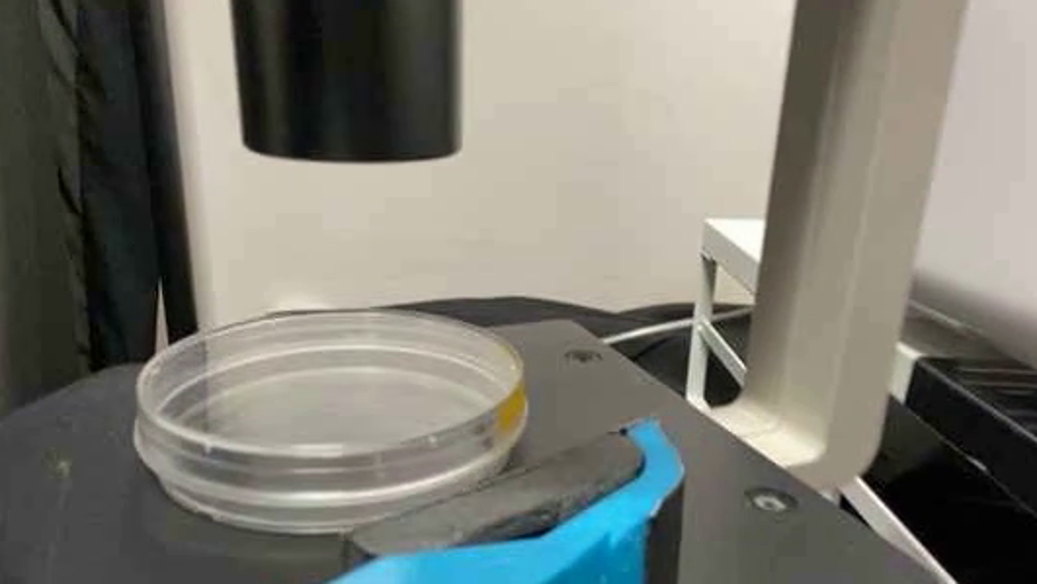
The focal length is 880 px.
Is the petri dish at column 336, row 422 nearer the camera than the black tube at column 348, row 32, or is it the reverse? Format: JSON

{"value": "black tube"}

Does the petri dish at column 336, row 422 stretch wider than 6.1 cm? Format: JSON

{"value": true}

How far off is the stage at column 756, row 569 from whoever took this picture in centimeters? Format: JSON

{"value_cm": 18.3}

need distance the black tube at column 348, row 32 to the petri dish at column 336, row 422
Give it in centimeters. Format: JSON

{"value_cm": 8.9}

